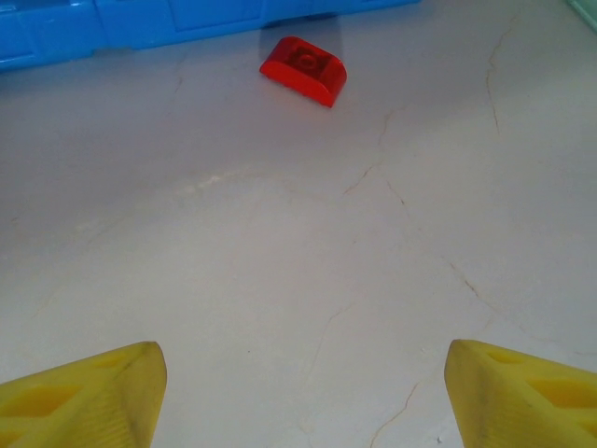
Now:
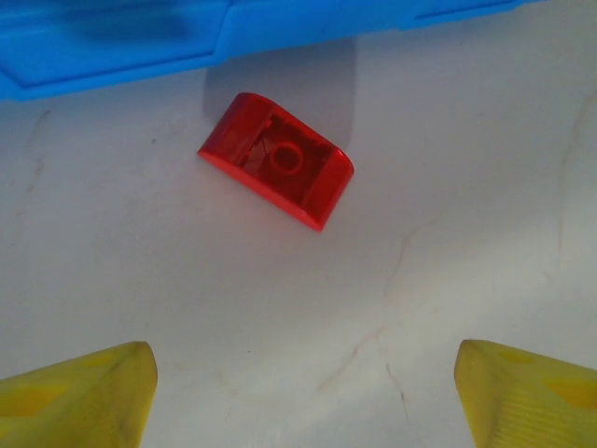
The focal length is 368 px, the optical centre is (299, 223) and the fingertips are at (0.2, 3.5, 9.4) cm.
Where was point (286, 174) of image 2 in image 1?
[308, 68]
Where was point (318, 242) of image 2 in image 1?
[331, 116]
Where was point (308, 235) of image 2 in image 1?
[324, 115]
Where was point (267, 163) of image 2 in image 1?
[297, 64]
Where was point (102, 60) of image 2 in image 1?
[213, 15]
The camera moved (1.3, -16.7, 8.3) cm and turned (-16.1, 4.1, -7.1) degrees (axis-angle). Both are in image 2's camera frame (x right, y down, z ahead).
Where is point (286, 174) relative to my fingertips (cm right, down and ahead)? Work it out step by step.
In image 1: (308, 68)
Lens distortion: small
Without the rotation = (308, 68) rotated by (16.1, -4.1, 7.1) degrees = (311, -73)
Parallax in y = -73 - 174 = -247 px
Pixels from centre = -73 - 223 = -296 px
Depth = (focal length · move down - pixels from centre · move ahead) / parallax = (368 · (-16.7) - (-296) · 8.3) / (-247) = (-6145.6 - (-2456.8)) / (-247) = -3688.8 / (-247) = 14.9 cm
Right of the camera = (x - centre x) · depth / focal length = (286 - 299) · 14.9 / 368 = -0.5 cm
Down from the camera = (y - centre y) · depth / focal length = (174 - 223) · 14.9 / 368 = -2.0 cm
From the fingertips = (right, down, depth) - fingertips = (-0.5, -2.0, 14.9) - (0.2, 3.5, 9.4) = (-0.7, -5.5, 5.5) cm
If I closed now, would that point be between the fingertips? no
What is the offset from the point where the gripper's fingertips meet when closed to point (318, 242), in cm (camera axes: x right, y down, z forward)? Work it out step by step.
In image 1: (331, 116)
Lens distortion: small
Without the rotation = (331, 116) rotated by (16.1, -4.1, 7.1) degrees = (329, -4)
Parallax in y = -4 - 242 = -246 px
Pixels from centre = -4 - 223 = -227 px
Depth = (focal length · move down - pixels from centre · move ahead) / parallax = (368 · (-16.7) - (-227) · 8.3) / (-246) = (-6145.6 - (-1884.1)) / (-246) = -4261.5 / (-246) = 17.3 cm
Right of the camera = (x - centre x) · depth / focal length = (318 - 299) · 17.3 / 368 = 0.9 cm
Down from the camera = (y - centre y) · depth / focal length = (242 - 223) · 17.3 / 368 = 0.9 cm
From the fingertips = (right, down, depth) - fingertips = (0.9, 0.9, 17.3) - (0.2, 3.5, 9.4) = (0.7, -2.6, 7.9) cm
If I closed now, would that point be between the fingertips? no
